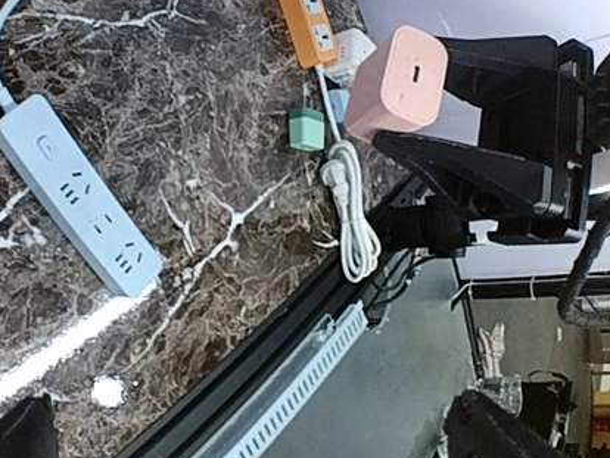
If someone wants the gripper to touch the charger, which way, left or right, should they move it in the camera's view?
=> right
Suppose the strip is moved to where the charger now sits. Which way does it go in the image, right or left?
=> right
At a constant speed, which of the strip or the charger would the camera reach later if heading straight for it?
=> the strip
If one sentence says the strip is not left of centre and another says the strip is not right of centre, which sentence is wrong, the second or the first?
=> the first
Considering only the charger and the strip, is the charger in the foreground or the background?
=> the foreground
